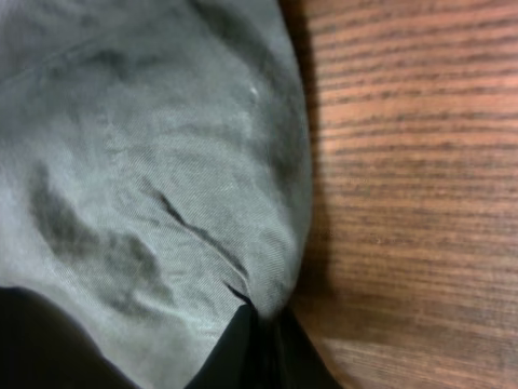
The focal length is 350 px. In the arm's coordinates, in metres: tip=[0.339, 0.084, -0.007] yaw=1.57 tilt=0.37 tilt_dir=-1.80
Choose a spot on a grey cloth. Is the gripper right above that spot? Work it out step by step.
Grey cloth: at (117, 152)
Spot straight below the gripper: (270, 308)
Error right in the image ≈ -0.048 m
Error up in the image ≈ 0.041 m
Image right, in the arm's axes = (cos(yaw), sin(yaw)) = (cos(1.57), sin(1.57)) = (0.001, 1.000)
Image up, in the arm's axes = (-sin(yaw), cos(yaw)) = (-1.000, 0.001)
Move = error right × image right + error up × image up = -0.048 × (0.001, 1.000) + 0.041 × (-1.000, 0.001) = (-0.041, -0.048) m
Goal = tip + move = (0.339, 0.084) + (-0.041, -0.048) = (0.298, 0.036) m
Length of the move = √((-0.041)² + (-0.048)²) = 0.063 m
Lined up (within 0.02 m)? 0.063 ≥ 0.02, so no
